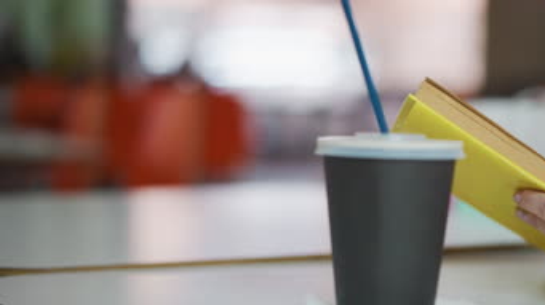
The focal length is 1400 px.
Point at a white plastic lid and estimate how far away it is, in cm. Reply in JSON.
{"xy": [389, 147], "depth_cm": 86.5}
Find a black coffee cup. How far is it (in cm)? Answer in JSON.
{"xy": [387, 222], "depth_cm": 87.9}
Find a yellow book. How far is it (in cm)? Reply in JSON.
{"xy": [491, 162], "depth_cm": 97.1}
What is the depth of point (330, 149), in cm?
88.6
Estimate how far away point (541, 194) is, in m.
0.99
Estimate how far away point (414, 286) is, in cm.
89.9
